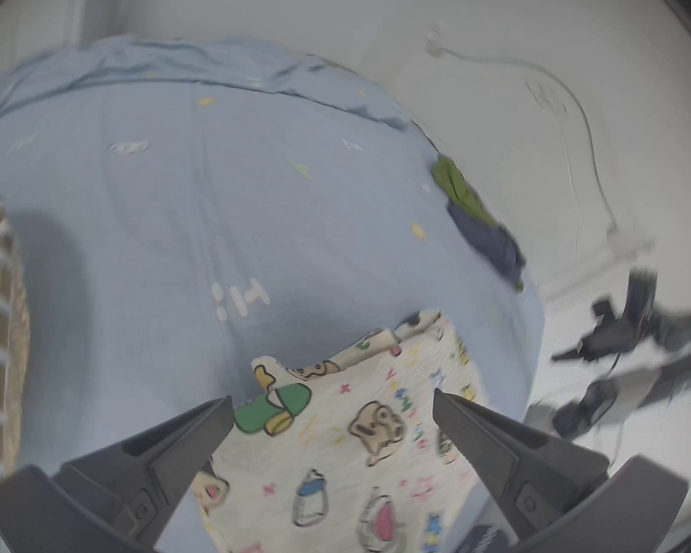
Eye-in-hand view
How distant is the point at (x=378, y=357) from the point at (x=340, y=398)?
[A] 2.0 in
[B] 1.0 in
A
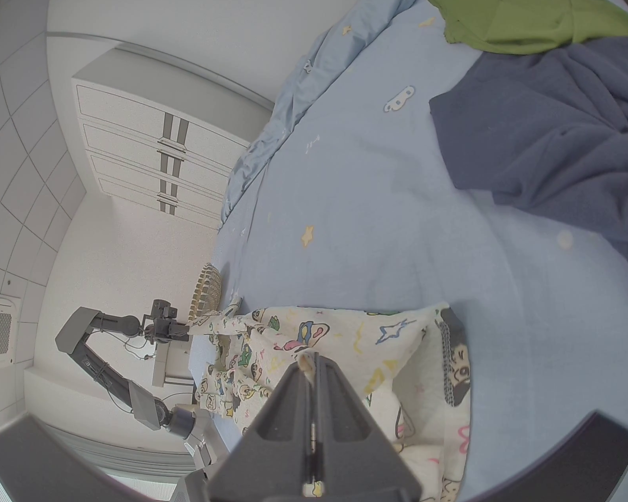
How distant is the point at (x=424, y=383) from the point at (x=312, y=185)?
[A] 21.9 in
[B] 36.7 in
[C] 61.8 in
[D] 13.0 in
D
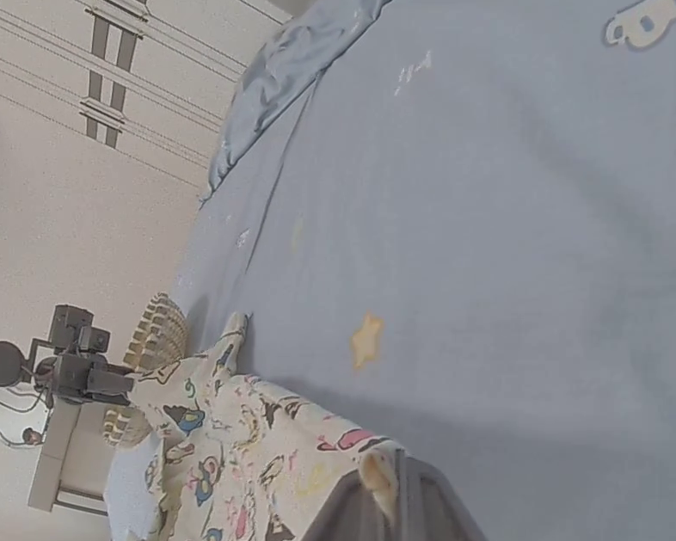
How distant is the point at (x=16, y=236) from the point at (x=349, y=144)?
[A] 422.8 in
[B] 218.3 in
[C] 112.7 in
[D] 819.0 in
C
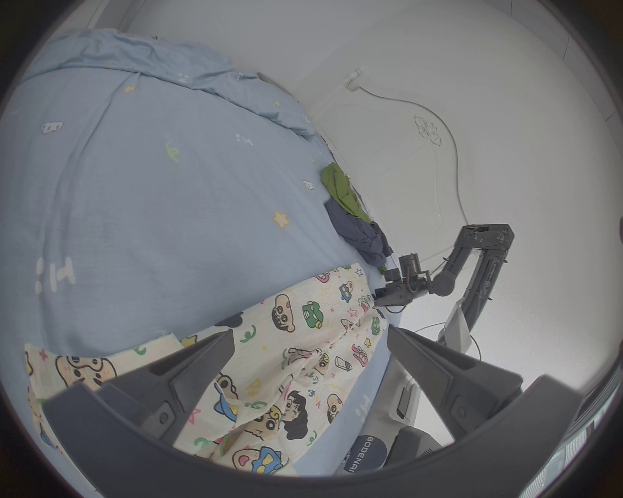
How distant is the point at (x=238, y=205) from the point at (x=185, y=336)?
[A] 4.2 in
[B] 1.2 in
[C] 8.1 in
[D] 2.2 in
C
